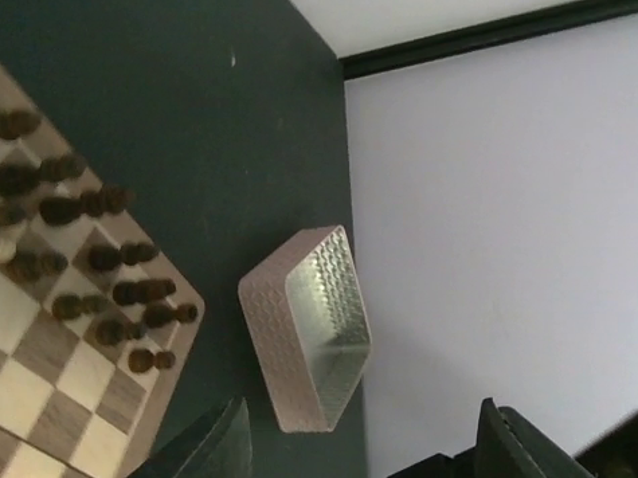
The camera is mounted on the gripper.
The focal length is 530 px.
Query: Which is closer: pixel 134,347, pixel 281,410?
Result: pixel 134,347
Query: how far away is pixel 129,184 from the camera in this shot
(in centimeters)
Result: 38.6
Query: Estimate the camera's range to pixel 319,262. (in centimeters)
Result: 63.5
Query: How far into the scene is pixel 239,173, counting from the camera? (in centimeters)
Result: 52.4
